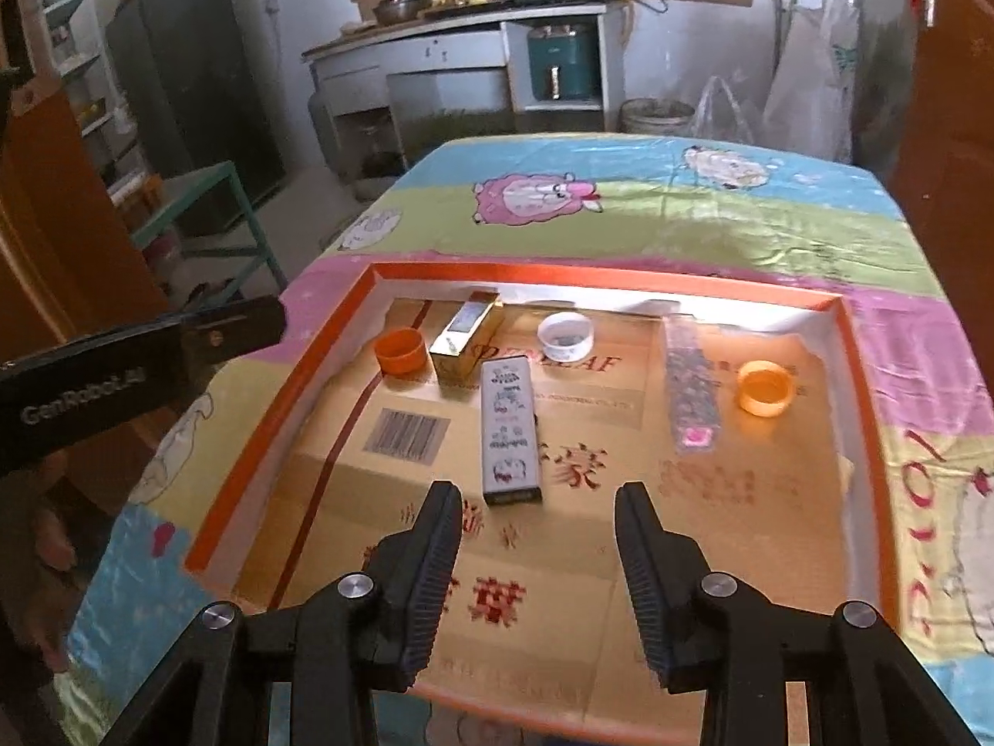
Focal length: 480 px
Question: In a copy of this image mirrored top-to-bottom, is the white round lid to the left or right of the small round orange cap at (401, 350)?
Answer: right

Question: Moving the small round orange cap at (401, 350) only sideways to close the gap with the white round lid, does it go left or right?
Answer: right

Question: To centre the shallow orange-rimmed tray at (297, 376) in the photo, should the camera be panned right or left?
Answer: left

